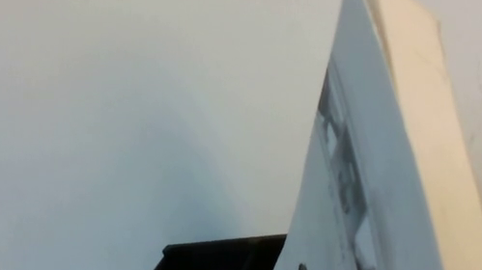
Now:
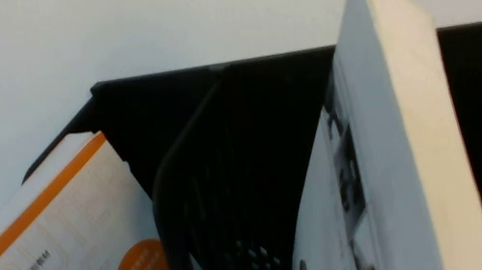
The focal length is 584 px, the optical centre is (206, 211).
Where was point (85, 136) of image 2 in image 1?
out of view
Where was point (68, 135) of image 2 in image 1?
out of view
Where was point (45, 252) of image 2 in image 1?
out of view
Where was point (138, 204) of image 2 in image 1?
out of view
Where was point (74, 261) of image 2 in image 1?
out of view
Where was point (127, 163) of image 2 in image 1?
out of view
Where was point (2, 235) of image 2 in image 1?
out of view
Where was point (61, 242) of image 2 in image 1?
out of view
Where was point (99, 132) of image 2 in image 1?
out of view
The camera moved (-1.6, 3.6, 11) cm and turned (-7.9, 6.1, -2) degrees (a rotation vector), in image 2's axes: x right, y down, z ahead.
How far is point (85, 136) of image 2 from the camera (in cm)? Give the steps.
Same point in image 1: out of view, so can't triangulate
Depth ≈ 30.4 cm
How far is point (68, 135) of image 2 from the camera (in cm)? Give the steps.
Same point in image 1: out of view, so can't triangulate
Depth ≈ 31.0 cm
